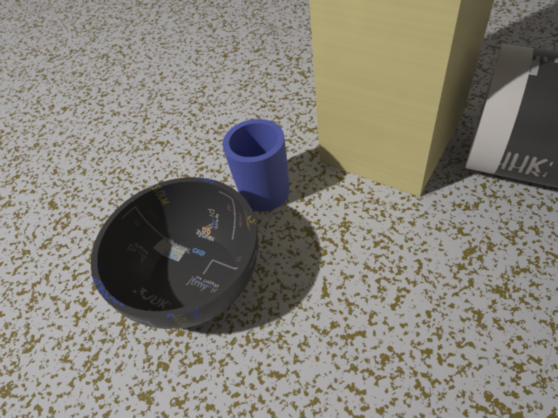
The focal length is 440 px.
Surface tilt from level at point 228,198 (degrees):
85°
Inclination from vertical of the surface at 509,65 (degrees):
78°
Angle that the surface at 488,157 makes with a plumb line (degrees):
6°
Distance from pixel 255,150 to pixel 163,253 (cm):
8 cm
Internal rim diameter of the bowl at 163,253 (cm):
8 cm
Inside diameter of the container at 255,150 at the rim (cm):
3 cm
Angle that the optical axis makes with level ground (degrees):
51°
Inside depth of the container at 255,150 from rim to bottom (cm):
4 cm
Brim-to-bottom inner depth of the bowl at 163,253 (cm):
3 cm
